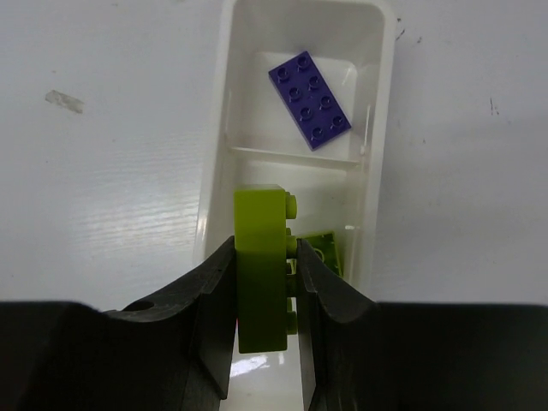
[request] Find the dark purple brick. Give the pixel, then the depth in millimetres. Don't guess: give "unknown" if it isn't shown.
[reply] 309,99, 236 millimeters
